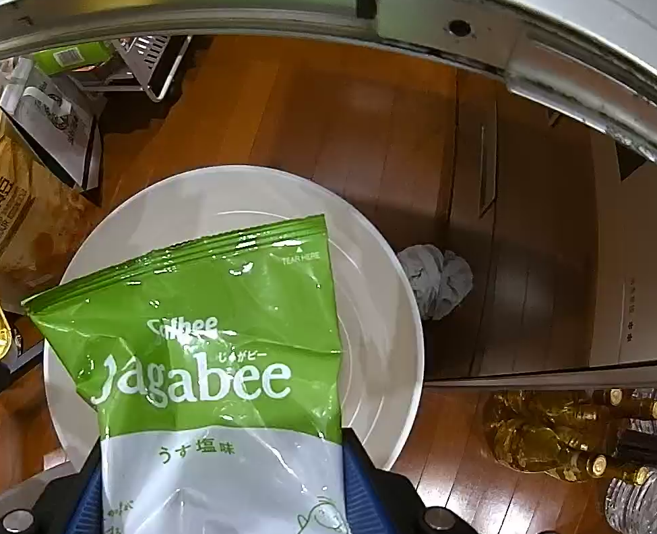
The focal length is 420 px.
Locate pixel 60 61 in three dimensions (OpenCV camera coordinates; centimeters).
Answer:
(-47.1, -42.8, 60.8)

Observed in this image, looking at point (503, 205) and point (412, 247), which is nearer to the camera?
point (503, 205)

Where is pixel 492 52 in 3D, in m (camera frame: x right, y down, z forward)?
(0.035, -0.043, 0.071)

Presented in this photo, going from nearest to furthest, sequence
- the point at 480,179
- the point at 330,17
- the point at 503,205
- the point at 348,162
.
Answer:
the point at 330,17, the point at 503,205, the point at 480,179, the point at 348,162

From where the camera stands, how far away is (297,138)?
0.88 metres

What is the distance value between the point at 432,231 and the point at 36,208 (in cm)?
75.7

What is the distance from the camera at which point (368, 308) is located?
33.0cm

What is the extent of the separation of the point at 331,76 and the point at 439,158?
318 mm

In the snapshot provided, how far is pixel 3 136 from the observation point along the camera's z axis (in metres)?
0.52

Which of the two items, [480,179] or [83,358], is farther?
[480,179]

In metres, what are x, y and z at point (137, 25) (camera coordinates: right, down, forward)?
(-0.041, -0.062, 0.082)

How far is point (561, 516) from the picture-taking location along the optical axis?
0.66 metres

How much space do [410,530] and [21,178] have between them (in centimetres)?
76.5

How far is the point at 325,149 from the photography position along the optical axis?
87.1 cm

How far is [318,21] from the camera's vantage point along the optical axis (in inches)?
3.11

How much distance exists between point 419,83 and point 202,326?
975 millimetres

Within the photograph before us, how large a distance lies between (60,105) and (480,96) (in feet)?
2.57

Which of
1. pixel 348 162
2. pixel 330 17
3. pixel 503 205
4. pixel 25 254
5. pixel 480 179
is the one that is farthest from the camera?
pixel 348 162

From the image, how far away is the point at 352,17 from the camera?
7.7 centimetres

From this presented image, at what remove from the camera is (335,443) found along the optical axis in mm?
103

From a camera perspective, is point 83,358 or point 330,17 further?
point 83,358

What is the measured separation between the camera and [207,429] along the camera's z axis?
100mm

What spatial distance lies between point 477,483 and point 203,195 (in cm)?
70.8
